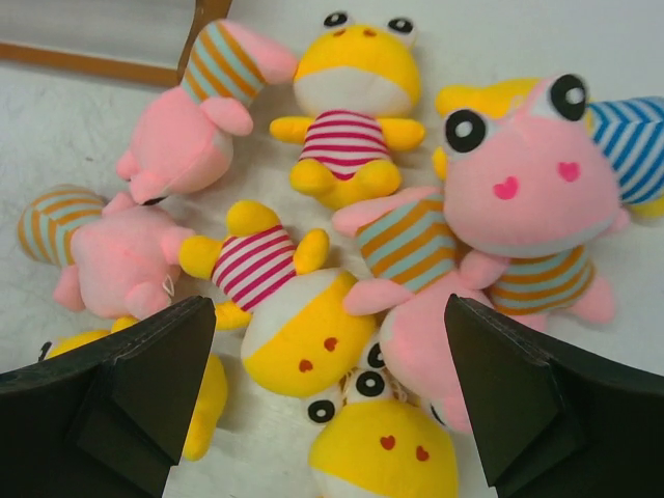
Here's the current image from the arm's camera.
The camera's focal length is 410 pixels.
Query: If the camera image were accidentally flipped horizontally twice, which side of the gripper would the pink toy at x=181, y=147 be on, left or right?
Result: left
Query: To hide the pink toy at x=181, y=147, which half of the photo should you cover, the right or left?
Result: left
